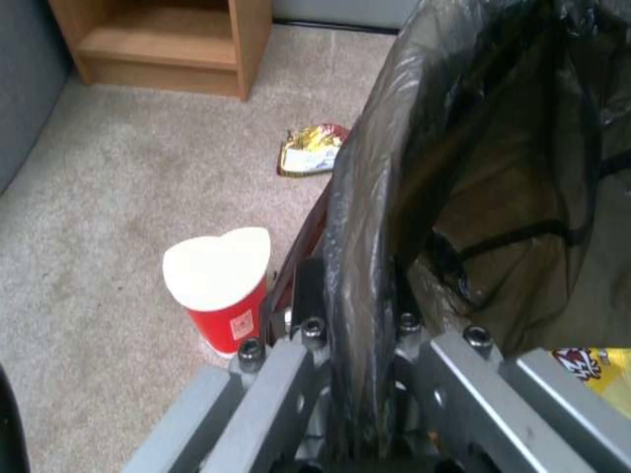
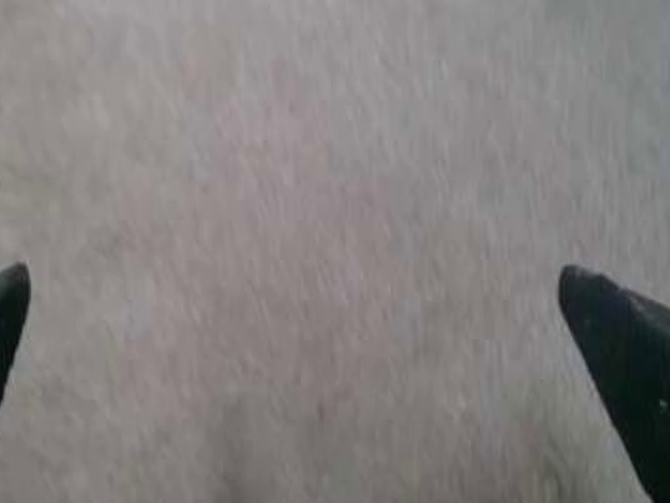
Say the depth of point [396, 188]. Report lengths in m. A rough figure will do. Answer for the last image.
roughly 0.27 m

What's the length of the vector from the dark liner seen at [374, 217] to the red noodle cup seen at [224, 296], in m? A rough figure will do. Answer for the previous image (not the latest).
roughly 0.32 m

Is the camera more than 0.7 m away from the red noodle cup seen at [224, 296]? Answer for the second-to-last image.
no

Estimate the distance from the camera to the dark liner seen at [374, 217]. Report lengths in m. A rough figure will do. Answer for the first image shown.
roughly 0.10 m

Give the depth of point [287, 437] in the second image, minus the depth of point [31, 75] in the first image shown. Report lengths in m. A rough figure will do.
-0.45 m

